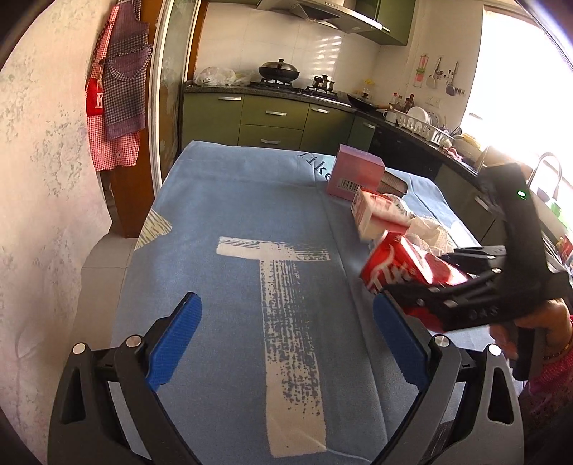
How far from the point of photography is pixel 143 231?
0.704ft

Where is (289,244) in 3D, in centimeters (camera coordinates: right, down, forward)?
(0.7, 1.0, 24.0)

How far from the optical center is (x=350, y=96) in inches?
60.19

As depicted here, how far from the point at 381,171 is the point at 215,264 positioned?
0.267 metres

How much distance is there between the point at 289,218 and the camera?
0.276m

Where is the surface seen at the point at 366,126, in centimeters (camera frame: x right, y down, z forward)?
(59.5, -78.4, 136.7)

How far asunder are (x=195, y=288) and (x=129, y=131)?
34.45 inches

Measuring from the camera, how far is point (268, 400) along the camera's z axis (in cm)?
11.8

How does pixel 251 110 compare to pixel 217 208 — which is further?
pixel 251 110

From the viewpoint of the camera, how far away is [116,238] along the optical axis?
1042mm

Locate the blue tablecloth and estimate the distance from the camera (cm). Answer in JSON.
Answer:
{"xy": [250, 214], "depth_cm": 26.8}

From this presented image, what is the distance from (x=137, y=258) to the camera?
0.603 feet

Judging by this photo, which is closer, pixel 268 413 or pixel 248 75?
pixel 268 413

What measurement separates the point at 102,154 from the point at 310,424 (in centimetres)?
107.1

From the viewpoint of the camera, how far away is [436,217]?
0.385 meters

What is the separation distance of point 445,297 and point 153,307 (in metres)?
0.218

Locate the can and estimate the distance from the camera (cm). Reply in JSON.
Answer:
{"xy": [404, 264], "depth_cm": 15.8}

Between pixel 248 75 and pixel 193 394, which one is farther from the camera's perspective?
pixel 248 75

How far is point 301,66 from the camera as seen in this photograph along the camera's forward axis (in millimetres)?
1535
